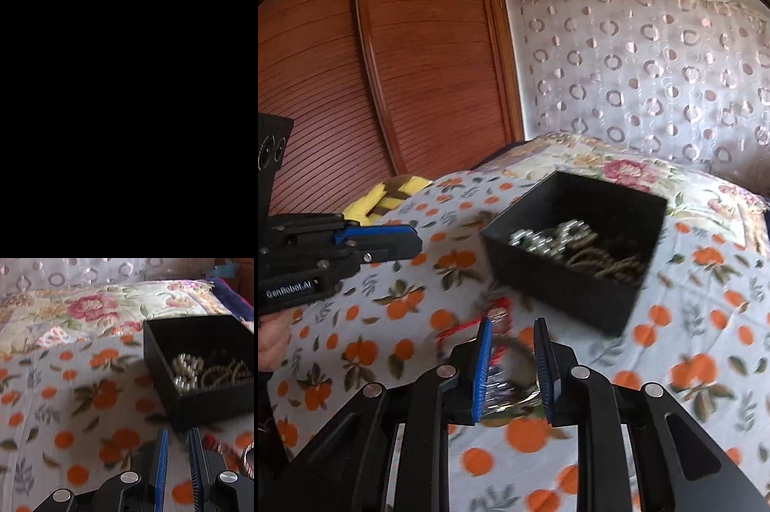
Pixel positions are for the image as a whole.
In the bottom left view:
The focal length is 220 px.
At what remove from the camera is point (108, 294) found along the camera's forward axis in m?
1.176

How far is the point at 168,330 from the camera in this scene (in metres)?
0.267

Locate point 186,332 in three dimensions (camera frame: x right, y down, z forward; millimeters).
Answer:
(76, -68, 273)

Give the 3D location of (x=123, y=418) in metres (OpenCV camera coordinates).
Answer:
(-0.004, 0.034, 0.227)

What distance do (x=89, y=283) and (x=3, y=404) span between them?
1.947 m

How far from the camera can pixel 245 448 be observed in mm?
185

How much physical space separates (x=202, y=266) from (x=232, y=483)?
2.363 m

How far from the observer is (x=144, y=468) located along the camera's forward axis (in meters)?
0.091

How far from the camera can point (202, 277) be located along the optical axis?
1843 millimetres

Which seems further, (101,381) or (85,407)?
(101,381)

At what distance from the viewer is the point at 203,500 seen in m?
0.066

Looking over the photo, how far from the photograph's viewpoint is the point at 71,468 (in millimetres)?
190

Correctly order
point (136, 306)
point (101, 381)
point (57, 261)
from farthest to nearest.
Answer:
point (57, 261) → point (136, 306) → point (101, 381)

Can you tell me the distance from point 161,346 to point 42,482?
20.9 cm

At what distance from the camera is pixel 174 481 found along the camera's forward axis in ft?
0.569

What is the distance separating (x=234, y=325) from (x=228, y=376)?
78 mm

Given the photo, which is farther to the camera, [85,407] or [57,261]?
[57,261]
